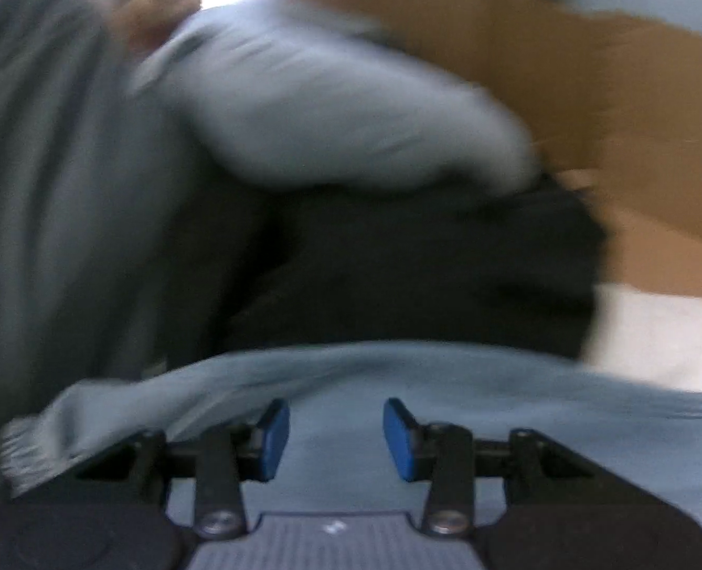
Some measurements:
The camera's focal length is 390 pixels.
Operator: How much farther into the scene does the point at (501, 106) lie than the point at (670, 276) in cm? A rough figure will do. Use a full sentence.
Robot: Taking the point at (670, 276) as the reference, the point at (501, 106) is farther away by 18 cm.
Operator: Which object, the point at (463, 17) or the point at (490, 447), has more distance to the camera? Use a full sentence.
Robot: In terms of distance to the camera, between the point at (463, 17) and the point at (490, 447) the larger belongs to the point at (463, 17).
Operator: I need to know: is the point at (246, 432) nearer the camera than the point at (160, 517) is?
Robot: No.
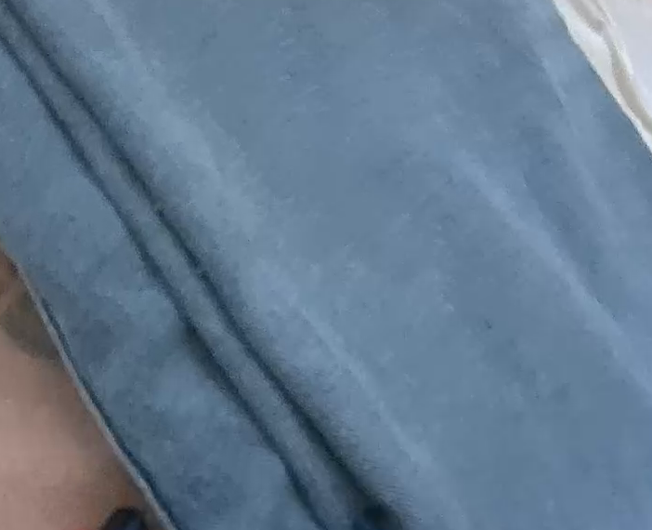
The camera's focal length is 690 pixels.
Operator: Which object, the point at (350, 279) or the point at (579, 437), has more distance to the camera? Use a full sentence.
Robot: In terms of distance to the camera, between the point at (350, 279) and the point at (579, 437) the larger belongs to the point at (579, 437).
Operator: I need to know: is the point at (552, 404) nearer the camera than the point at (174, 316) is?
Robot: No.
